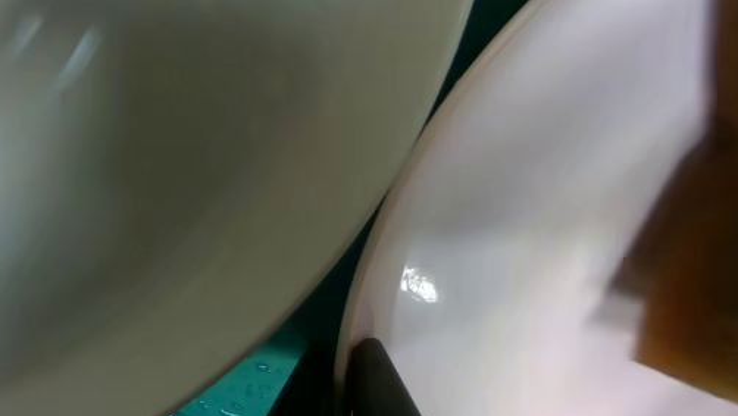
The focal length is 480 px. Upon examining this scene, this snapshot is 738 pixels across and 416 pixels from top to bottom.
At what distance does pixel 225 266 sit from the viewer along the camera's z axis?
0.079 metres

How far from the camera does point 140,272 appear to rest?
78mm

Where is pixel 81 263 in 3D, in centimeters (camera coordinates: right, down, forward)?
(-4.7, 0.9, 7.5)

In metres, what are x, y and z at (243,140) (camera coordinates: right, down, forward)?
(-0.020, -0.011, 0.074)

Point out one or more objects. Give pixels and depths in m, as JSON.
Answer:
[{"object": "round white plate", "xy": [516, 208], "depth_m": 0.096}]

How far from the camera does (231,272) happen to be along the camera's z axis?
3.12 inches

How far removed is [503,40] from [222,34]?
0.047 m

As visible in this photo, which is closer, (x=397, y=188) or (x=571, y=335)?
(x=397, y=188)

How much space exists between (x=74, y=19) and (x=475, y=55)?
0.063 metres

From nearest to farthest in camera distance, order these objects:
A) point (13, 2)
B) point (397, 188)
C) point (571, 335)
point (13, 2) < point (397, 188) < point (571, 335)

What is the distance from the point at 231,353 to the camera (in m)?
0.083

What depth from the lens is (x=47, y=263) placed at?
0.074 metres

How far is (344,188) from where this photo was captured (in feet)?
0.260

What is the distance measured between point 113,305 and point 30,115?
0.108 ft

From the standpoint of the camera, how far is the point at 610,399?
0.402ft

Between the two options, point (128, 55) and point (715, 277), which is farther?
point (715, 277)

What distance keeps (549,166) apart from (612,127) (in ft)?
0.048

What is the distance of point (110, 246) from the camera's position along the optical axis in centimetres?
7.6
